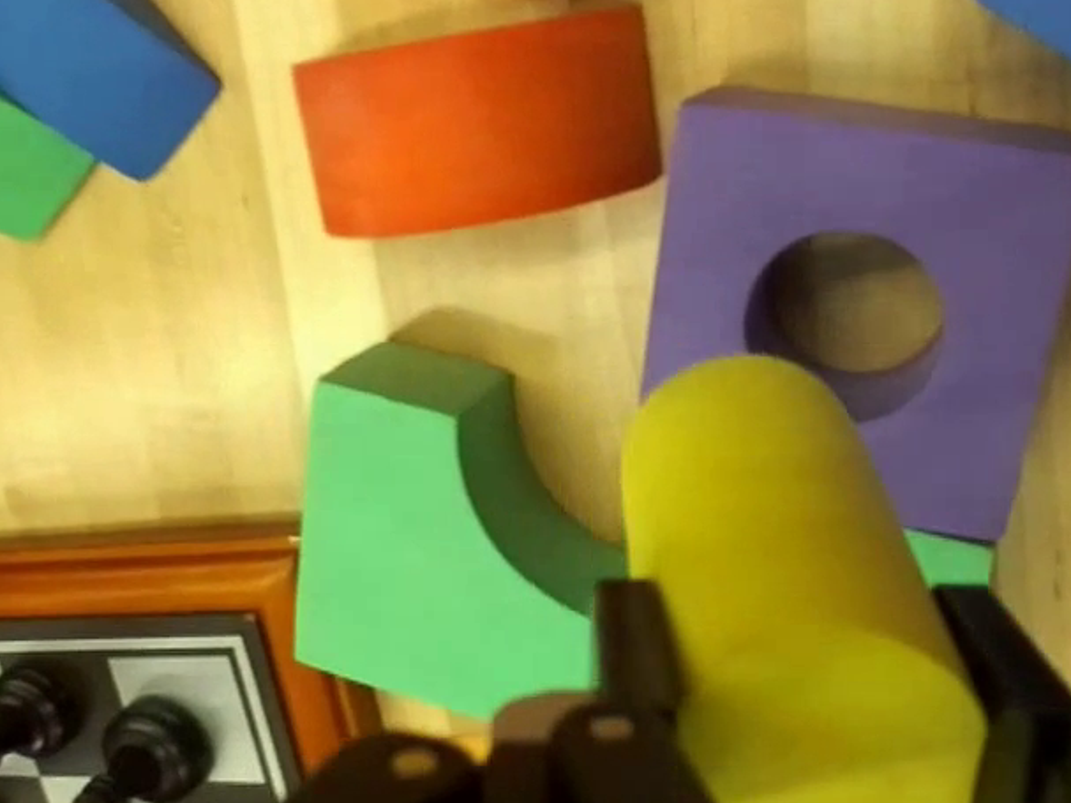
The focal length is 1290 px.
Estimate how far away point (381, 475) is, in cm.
29.5
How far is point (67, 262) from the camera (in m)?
0.347
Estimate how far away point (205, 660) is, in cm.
35.9
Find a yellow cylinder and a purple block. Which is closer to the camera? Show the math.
Yellow cylinder: at (835, 726), depth ≈ 14.0 cm
Purple block: at (796, 166), depth ≈ 24.1 cm
Comparison: 14.0 < 24.1
Answer: yellow cylinder
